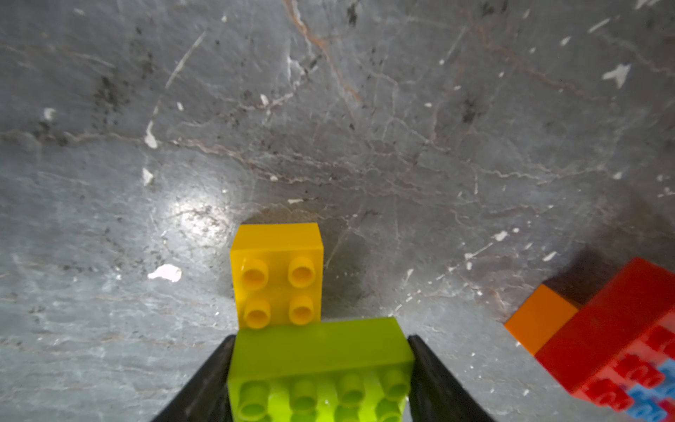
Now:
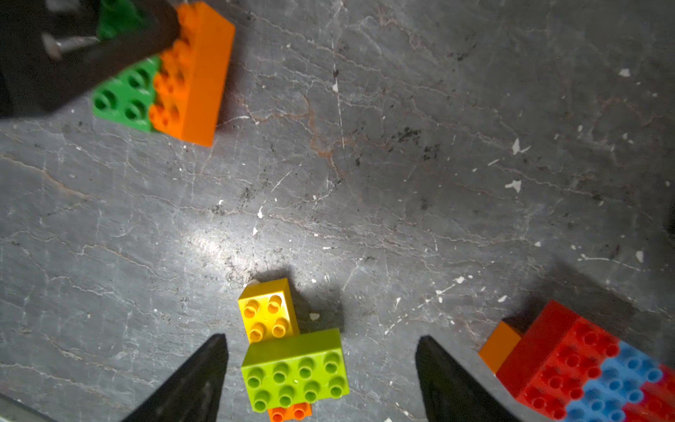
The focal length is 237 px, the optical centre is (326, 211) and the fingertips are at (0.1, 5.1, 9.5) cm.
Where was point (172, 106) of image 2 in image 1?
out of view
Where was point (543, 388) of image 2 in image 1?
[622, 382]
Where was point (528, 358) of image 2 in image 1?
[594, 340]
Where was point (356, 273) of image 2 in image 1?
[347, 239]
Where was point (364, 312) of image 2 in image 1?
[358, 294]
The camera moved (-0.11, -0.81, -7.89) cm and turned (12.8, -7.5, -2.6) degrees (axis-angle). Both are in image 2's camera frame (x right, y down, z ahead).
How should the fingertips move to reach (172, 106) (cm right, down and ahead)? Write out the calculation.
Match in image 1: out of view, so can't triangulate
Estimated depth ~ 12.3 cm
Right of the camera ~ -8.0 cm
Down from the camera ~ -5.1 cm
Offset = (right, down, depth) - fingertips = (-8.0, -5.1, 12.3) - (0.1, 5.1, 9.5) = (-8.1, -10.2, 2.8) cm
Between the fingers? no
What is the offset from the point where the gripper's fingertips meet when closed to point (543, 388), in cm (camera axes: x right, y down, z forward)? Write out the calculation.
Match in image 1: (622, 382)
Lens distortion: small
Without the rotation = (622, 382) rotated by (-12.8, 7.5, 2.6) degrees = (813, 567)
Disparity in x = 813 - 543 = 270 px
Pixels from centre = 813 - 326 = 487 px
Depth = (focal length * move right - pixels from centre * move ahead) / disparity = (237 * (-0.11) - 487 * (-7.89)) / 270 = (-26.07 - (-3842.43)) / 270 = 3816.36 / 270 = 14.1 cm
Right of the camera ~ 13.0 cm
Down from the camera ~ 9.8 cm
Offset = (right, down, depth) - fingertips = (13.0, 9.8, 14.1) - (0.1, 5.1, 9.5) = (12.9, 4.7, 4.6) cm
Between the fingers? no
